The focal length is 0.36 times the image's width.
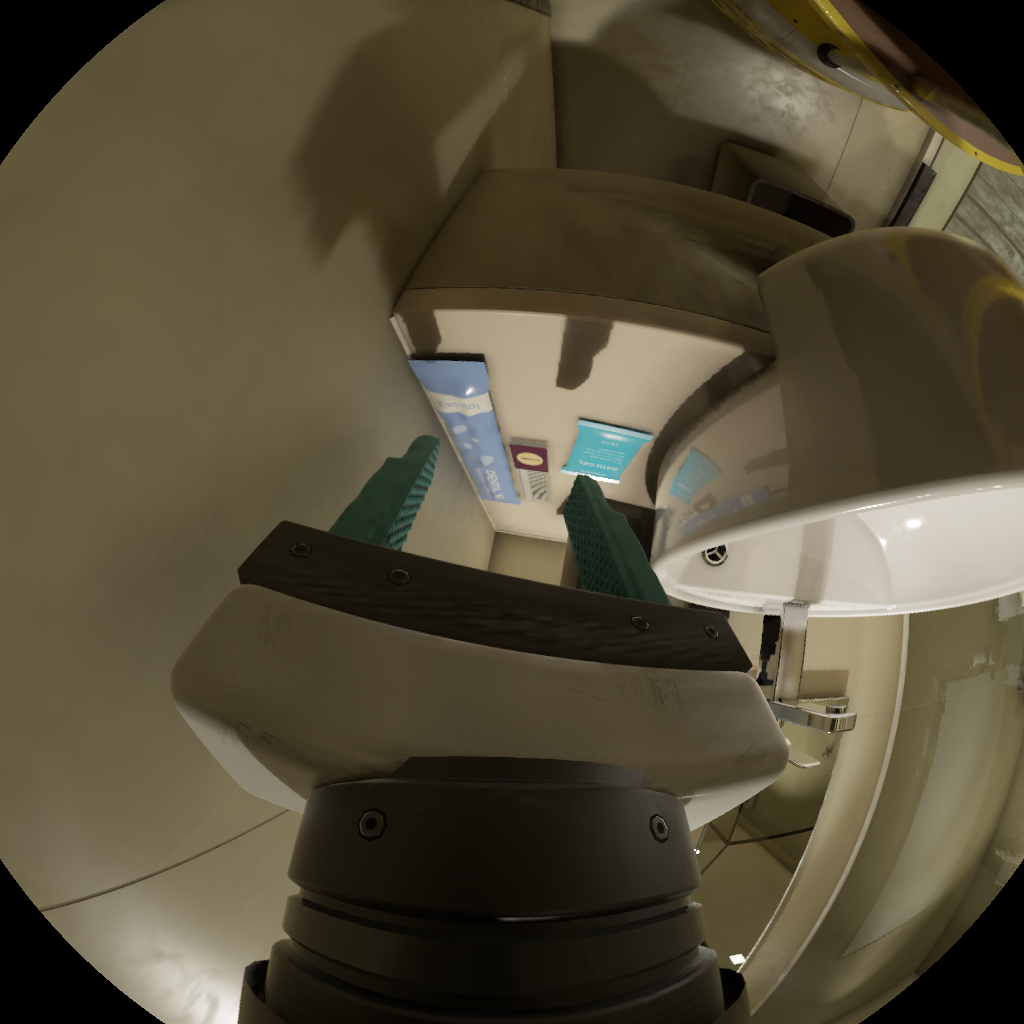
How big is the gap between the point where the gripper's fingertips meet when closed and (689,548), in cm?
10.7

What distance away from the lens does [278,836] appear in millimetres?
105

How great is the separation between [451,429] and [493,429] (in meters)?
0.029

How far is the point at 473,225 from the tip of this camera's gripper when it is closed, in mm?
169

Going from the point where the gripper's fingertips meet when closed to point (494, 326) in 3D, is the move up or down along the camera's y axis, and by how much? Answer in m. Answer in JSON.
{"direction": "up", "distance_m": 0.075}

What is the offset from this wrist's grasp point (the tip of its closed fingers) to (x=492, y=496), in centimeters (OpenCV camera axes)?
(-1.6, 0.1, 19.8)

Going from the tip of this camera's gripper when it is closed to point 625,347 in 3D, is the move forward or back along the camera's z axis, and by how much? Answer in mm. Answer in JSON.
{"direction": "back", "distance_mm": 19}

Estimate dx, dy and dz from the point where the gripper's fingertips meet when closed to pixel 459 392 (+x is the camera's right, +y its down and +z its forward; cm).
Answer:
(-2.7, -5.4, 3.0)

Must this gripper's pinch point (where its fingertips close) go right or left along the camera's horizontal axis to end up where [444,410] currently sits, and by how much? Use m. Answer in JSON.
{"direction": "left", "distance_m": 0.040}

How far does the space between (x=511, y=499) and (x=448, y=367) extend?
8.52 inches

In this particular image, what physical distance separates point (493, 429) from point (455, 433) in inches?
1.08

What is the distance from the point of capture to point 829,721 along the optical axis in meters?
0.212

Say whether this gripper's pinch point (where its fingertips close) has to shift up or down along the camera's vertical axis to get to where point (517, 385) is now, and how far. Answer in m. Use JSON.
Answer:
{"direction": "up", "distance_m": 0.059}

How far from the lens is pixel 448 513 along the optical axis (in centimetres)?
32.9

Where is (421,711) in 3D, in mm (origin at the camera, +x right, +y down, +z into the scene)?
(-12, 27, 44)

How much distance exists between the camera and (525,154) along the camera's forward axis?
0.337m

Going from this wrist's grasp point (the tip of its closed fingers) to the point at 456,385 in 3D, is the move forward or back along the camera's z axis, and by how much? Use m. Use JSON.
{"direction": "forward", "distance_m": 0.027}

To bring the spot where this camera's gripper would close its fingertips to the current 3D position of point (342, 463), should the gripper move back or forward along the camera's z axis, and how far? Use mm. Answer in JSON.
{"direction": "back", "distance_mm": 27}

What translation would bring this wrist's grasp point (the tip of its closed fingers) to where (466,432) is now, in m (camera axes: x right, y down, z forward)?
(-0.029, -0.039, 0.076)

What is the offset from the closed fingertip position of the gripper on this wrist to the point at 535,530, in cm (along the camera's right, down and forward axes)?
(3.8, 4.4, 34.6)
